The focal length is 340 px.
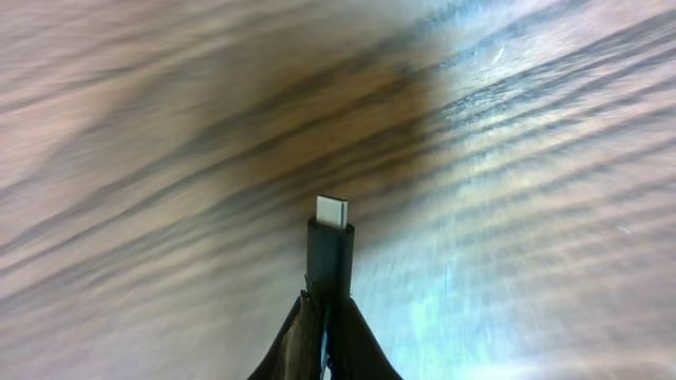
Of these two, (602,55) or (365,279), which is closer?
(602,55)

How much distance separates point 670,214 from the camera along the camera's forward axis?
0.094 m

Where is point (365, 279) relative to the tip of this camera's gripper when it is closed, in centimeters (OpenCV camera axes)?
(1.0, -0.6, 1.5)

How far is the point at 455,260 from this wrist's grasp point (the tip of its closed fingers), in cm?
4.0

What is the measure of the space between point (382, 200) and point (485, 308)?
0.049 meters

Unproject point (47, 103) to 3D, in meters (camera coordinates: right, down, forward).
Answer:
(-0.086, -0.025, 0.101)

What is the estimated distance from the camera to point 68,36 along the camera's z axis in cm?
9.4

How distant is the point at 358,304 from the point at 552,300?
60 mm

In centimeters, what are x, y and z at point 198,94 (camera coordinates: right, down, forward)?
(-3.8, -2.6, 9.6)

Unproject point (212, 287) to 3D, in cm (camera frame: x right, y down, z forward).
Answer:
(-4.2, 3.4, 11.6)

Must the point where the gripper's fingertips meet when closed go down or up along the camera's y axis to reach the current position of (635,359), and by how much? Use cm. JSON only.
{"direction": "down", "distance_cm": 2.0}

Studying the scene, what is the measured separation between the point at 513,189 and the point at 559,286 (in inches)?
1.41

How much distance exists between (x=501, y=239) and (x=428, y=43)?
59 mm

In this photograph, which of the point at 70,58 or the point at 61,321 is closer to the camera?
the point at 70,58

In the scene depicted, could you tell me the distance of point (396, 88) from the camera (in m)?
0.090

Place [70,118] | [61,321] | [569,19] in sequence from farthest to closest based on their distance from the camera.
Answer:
[61,321], [70,118], [569,19]

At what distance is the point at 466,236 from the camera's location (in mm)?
101

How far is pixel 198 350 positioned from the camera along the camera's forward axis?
4.97 inches

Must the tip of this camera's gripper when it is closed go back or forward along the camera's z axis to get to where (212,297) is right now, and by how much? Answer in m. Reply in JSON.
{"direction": "forward", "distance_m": 0.023}

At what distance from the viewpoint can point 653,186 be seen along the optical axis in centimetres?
9.2

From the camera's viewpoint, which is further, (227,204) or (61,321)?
(61,321)

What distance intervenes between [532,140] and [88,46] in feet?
0.408

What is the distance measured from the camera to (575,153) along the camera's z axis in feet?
0.298

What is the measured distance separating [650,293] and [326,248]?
99mm

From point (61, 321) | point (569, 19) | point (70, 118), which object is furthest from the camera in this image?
point (61, 321)

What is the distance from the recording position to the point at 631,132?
0.088m

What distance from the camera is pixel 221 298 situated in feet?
0.385
